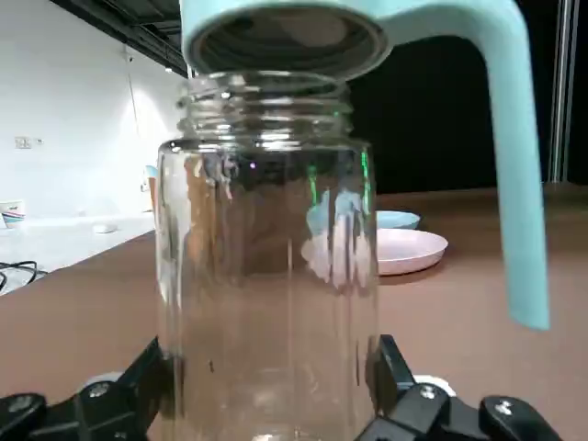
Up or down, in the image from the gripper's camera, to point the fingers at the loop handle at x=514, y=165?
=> It's up.
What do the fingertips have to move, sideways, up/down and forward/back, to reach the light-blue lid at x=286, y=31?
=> Travel 7 millimeters right, 109 millimeters up and 49 millimeters back.
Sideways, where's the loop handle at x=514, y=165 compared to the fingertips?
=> 64 millimeters right, more or less.
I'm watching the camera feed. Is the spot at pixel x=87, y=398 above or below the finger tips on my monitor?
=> The spot at pixel x=87, y=398 appears below the finger tips in the picture.
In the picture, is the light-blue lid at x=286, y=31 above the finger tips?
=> Yes.
